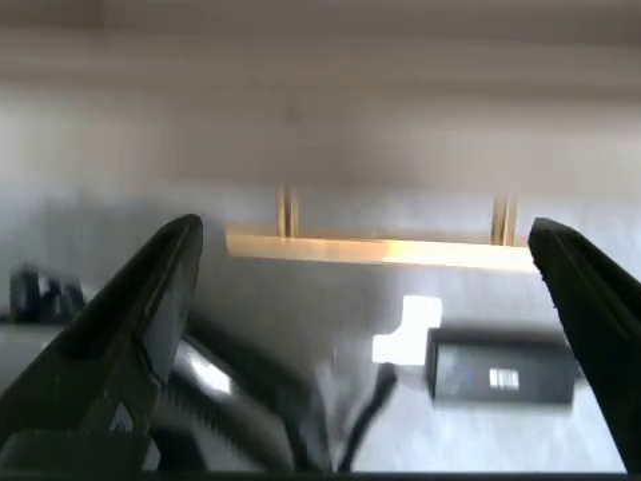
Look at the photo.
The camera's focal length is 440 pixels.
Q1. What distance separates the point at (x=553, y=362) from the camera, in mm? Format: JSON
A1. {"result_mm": 647}

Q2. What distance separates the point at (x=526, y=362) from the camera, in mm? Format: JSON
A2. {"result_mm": 651}

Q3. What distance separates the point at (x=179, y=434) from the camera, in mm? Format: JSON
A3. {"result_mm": 445}

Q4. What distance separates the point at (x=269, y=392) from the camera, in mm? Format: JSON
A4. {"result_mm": 456}

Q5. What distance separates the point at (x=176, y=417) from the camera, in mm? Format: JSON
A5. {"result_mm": 440}

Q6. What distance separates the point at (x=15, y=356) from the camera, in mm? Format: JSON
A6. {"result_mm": 467}

